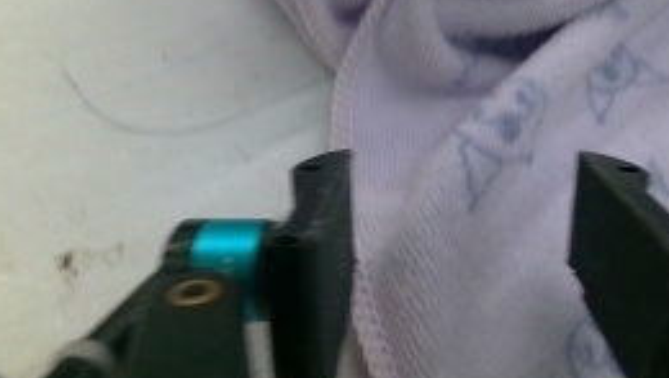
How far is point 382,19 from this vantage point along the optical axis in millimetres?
136

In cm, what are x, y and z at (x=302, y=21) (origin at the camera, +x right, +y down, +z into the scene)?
(-0.8, -4.4, 14.8)

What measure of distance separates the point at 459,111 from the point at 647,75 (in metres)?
0.06

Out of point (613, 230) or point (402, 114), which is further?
point (402, 114)

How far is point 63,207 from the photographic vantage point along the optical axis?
12.9cm

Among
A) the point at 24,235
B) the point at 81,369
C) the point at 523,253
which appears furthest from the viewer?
the point at 24,235

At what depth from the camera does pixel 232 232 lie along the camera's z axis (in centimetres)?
8.1

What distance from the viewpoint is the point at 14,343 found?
0.11 m

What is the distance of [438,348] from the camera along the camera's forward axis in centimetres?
9.2

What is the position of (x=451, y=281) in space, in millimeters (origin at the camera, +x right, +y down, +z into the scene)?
(21, 16, 97)

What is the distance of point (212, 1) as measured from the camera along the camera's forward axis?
0.17 metres

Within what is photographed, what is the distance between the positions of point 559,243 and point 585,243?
0.050ft

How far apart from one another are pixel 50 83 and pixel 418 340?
0.371ft

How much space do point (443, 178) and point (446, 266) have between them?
0.02 m

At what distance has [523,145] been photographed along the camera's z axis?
120 mm

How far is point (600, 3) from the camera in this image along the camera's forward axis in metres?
0.15

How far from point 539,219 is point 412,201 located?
0.03 metres

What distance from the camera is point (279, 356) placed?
0.08 meters

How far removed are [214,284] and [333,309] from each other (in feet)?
0.06

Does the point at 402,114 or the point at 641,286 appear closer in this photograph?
the point at 641,286

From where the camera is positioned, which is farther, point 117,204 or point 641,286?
point 117,204

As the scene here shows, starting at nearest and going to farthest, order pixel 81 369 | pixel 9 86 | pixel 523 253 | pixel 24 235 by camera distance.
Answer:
pixel 81 369 < pixel 523 253 < pixel 24 235 < pixel 9 86

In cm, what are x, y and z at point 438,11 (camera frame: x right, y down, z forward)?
(2.6, -4.4, 13.6)
